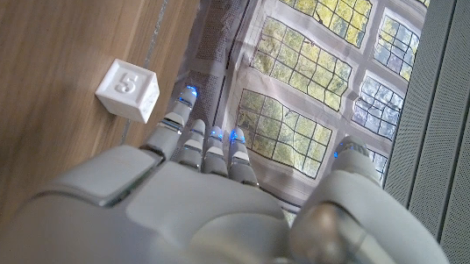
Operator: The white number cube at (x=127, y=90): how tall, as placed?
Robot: 5.4 centimeters.
